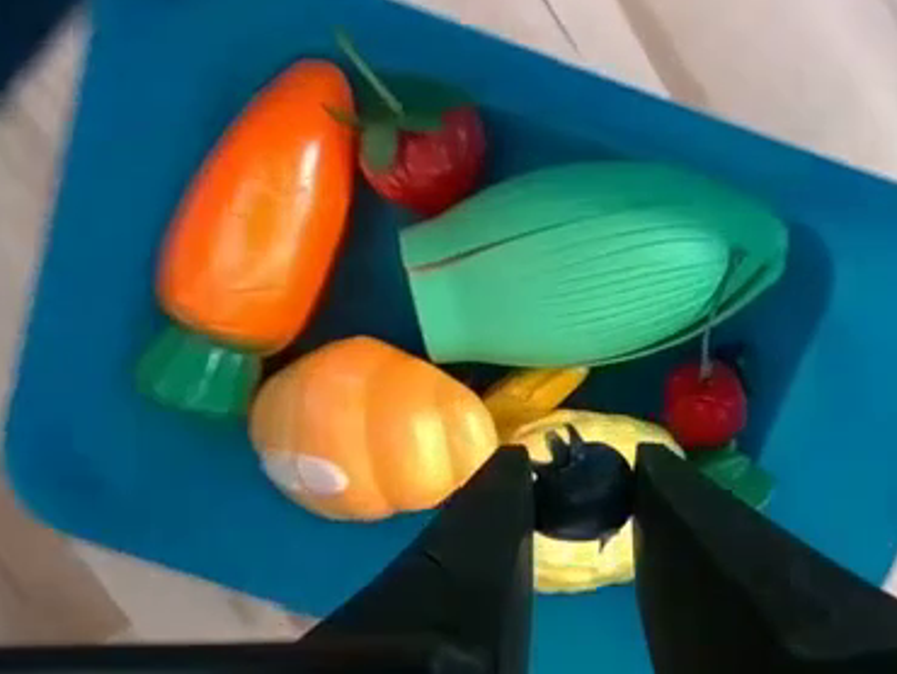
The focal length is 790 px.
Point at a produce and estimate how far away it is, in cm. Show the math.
Position in the image: (452, 306)
Opposite edges: (403, 265), (784, 265)
Span in pixels = 784 - 403 = 381 px
True span ≈ 9.0 cm
Distance = focal length · true span / span in pixels = 790 · 9.0 / 381 = 18.7 cm
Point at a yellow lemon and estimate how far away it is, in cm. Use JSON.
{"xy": [578, 566], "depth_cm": 18.3}
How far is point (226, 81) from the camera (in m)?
0.185
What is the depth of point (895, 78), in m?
0.206
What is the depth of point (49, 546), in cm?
24.6
